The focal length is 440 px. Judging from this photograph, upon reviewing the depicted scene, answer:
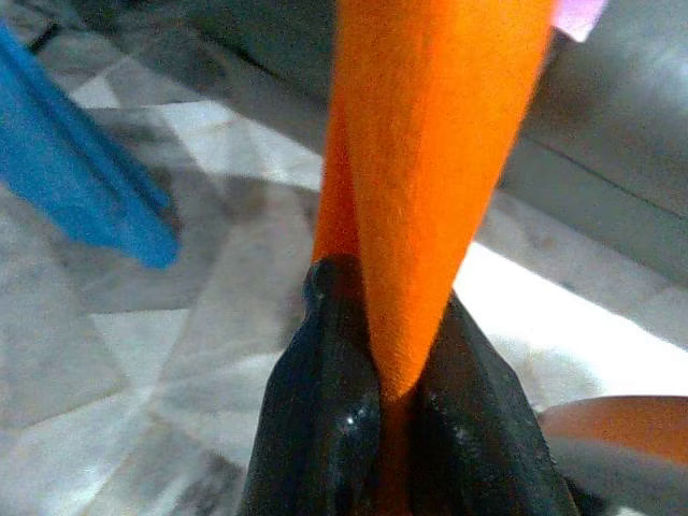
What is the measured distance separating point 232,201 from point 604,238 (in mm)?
702

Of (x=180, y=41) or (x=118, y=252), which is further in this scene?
(x=180, y=41)

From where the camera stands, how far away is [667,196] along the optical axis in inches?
24.61

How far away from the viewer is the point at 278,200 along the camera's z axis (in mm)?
825

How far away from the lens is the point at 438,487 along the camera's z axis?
2.21 inches

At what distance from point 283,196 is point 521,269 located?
1.557 feet

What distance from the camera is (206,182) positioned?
2.704 feet

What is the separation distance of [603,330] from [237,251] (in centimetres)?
68.5

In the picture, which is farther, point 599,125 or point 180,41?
point 180,41

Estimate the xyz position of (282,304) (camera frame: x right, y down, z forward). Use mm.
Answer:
(-111, 79, 745)

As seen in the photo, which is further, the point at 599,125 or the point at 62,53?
the point at 62,53

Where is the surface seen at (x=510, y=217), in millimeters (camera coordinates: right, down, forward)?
(325, -82, 870)

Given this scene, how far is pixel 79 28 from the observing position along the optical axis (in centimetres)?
91.6

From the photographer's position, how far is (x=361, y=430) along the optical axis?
5.5cm

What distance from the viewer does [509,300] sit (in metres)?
0.799

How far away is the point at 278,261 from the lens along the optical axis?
0.778 m

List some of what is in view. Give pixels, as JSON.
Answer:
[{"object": "orange cloth", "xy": [414, 214]}]

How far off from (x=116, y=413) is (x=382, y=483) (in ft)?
2.342
